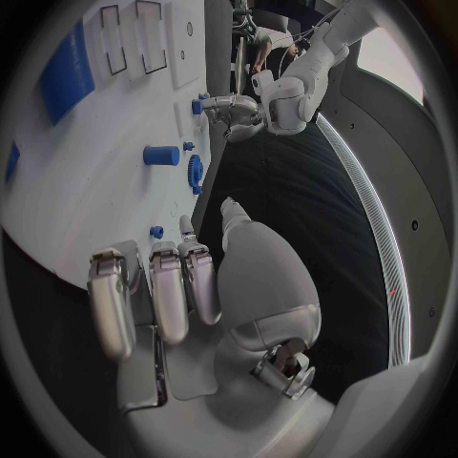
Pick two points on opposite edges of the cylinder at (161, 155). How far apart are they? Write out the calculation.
True size ≈ 1.6 cm
Edges: (161, 146), (161, 165)
Size in the image = 165 - 146 = 19 px
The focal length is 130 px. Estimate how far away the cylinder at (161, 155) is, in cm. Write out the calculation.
Distance from the camera = focal length * true size / size in the image = 130 * 1.6 / 19 = 10.9 cm
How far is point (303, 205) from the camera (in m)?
0.902
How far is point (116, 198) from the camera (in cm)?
8.8
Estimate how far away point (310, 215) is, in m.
0.867
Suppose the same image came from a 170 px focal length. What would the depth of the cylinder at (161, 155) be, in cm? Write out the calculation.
Distance from the camera = focal length * true size / size in the image = 170 * 1.6 / 19 = 14.3 cm
